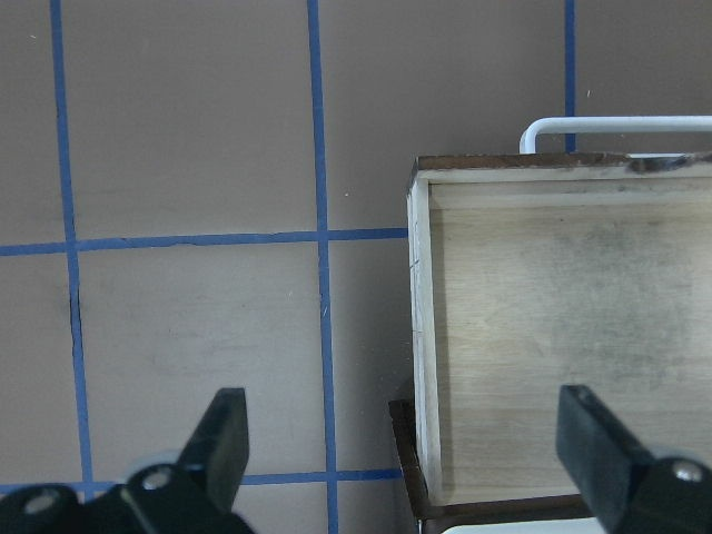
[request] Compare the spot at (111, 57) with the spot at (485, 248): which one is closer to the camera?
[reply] The spot at (485, 248).
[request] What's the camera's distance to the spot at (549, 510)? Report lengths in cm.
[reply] 29 centimeters.
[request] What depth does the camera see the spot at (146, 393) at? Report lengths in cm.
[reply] 50 centimeters.
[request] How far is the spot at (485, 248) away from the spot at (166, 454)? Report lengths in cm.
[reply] 36 centimeters.
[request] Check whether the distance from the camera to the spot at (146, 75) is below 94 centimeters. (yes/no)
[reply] Yes.
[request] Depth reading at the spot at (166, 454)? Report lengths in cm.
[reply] 50 centimeters.
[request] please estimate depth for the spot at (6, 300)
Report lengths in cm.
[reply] 49 centimeters.
